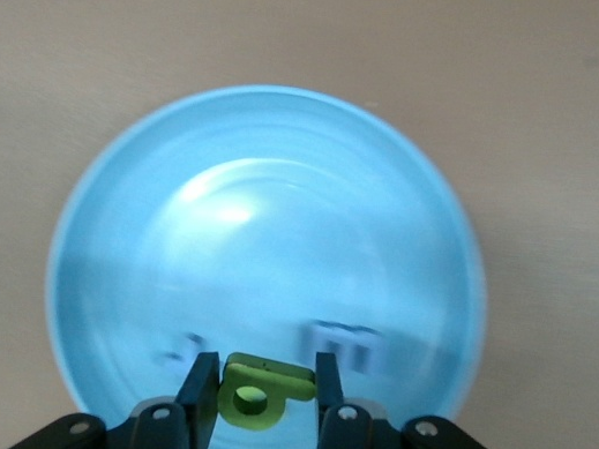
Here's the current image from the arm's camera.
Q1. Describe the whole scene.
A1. A round, shiny blue plate sits on a plain brownish surface, with a couple of blurry pale blue or lilac shapes on it. In front of it, a black two-fingered gripper holds a green piece shaped like a letter.

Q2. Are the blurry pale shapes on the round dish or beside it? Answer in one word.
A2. On

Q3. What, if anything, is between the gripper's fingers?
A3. The gripper is holding a small green piece with a round hole in it.

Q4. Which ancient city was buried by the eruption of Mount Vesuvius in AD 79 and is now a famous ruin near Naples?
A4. The city was Pompeii.

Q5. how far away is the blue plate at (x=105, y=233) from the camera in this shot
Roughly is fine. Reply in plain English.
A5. About 9 in from the camera.

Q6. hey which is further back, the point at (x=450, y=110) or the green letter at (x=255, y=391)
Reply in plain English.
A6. That would be the point at (x=450, y=110).

